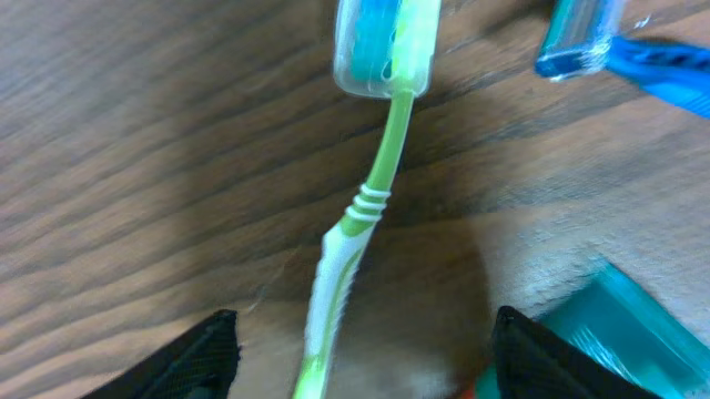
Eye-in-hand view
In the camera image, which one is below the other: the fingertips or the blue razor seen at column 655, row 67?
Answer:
The fingertips.
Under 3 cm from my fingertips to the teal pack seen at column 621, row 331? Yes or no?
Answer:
No.
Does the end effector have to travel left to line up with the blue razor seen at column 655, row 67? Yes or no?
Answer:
No.
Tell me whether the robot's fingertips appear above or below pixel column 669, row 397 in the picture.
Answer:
Above.
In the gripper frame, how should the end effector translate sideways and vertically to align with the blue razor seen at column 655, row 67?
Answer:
6.9 cm right and 6.4 cm up.
